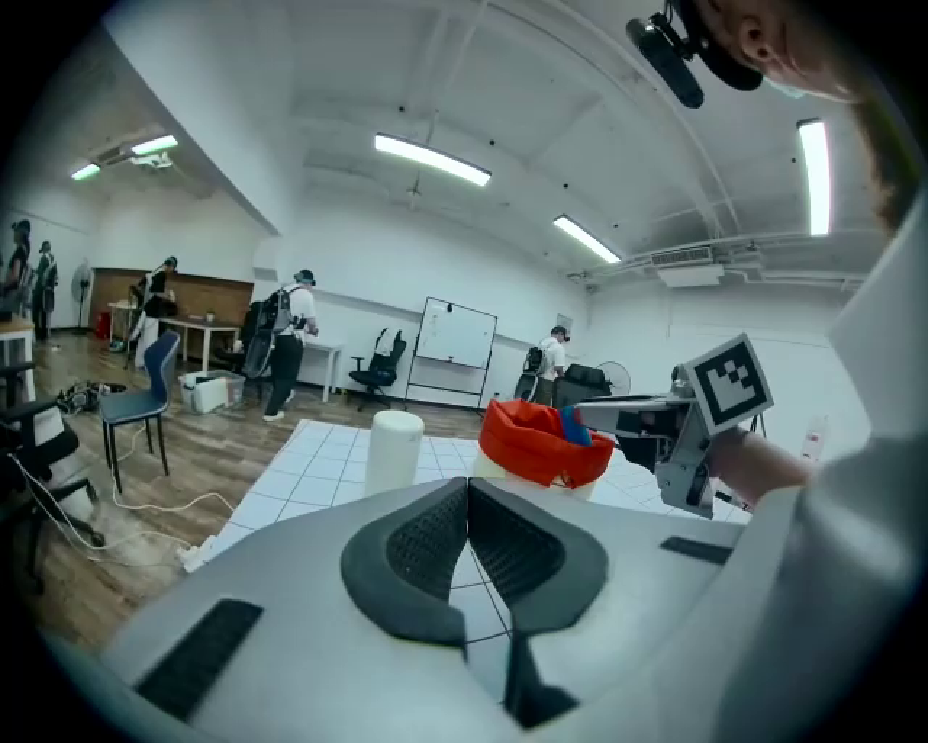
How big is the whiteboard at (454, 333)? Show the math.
Real span ≈ 112.3 cm
Edges: (422, 326), (492, 342)
Span in the image = √((492 - 422)² + (342 - 326)²) = 72 px
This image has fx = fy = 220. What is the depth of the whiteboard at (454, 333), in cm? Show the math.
Distance = focal length × real span / span in the image = 220 × 112.3 / 72 = 343.1 cm
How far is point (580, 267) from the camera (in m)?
3.743
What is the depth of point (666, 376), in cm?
273.5
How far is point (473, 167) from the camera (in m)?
1.670
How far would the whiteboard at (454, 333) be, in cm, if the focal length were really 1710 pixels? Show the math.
Distance = focal length × real span / span in the image = 1710 × 112.3 / 72 = 2667.1 cm
